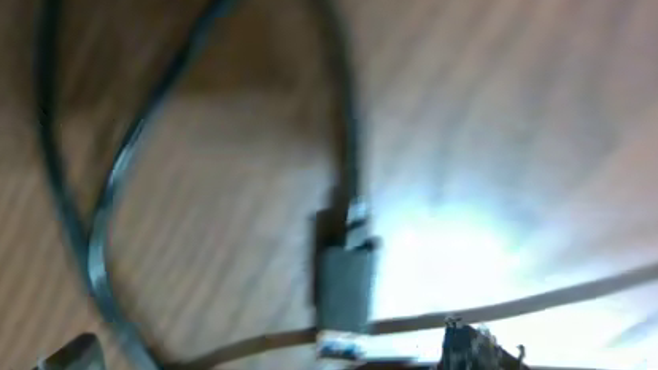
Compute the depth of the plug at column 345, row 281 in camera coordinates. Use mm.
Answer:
The camera is 139 mm from the plug at column 345, row 281.
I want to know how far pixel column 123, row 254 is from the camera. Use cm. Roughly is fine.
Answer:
That's 13 cm.
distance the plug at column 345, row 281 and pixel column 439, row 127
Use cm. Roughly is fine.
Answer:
Approximately 5 cm.
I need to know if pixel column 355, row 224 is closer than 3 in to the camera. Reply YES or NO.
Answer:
NO.
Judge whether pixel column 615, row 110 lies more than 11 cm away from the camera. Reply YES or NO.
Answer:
YES.
